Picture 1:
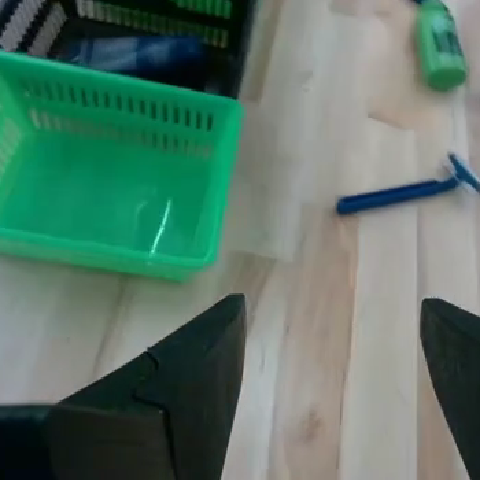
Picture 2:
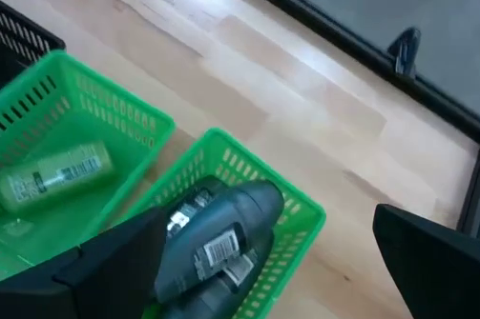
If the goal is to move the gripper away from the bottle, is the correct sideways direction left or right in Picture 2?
right
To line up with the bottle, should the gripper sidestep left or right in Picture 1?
right
